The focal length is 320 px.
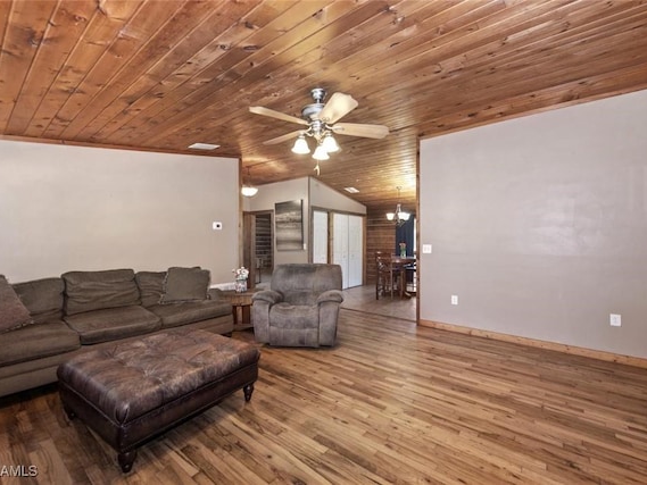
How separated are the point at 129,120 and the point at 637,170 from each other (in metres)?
5.21

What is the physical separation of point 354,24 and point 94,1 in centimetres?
142

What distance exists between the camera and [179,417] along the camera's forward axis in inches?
75.6

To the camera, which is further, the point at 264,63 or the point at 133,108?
the point at 133,108

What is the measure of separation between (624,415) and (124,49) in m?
4.28

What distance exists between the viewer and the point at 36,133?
140 inches

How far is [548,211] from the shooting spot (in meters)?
3.60

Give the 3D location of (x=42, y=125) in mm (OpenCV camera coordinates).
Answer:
(-2985, -1247, 3358)

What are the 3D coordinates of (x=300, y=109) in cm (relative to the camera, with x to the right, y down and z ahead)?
(-24, -139, 330)

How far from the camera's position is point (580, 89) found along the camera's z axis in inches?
122

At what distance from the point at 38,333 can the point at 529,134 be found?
527 cm

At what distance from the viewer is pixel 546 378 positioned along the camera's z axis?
2.84 metres

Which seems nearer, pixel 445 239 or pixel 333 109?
pixel 333 109

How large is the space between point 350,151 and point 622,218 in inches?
134

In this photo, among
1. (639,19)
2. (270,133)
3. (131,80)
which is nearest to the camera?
(639,19)

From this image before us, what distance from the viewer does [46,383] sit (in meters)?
2.56

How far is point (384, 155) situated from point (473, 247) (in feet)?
6.74

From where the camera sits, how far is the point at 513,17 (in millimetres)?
1928

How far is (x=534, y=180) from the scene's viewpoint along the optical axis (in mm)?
3675

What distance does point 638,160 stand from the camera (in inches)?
122

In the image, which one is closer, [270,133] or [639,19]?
[639,19]

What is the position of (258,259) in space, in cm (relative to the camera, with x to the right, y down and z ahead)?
(-165, 43, 804)

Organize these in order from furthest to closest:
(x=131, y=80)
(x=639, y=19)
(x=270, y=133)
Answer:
(x=270, y=133) > (x=131, y=80) > (x=639, y=19)
